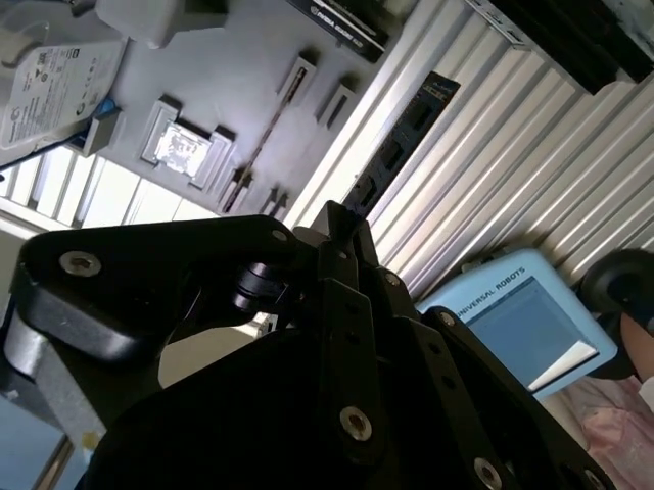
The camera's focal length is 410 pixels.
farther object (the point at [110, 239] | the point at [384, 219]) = The point at [384, 219].
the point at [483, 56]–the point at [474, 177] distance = 4.0 in.
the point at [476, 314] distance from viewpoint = 15.8 in.
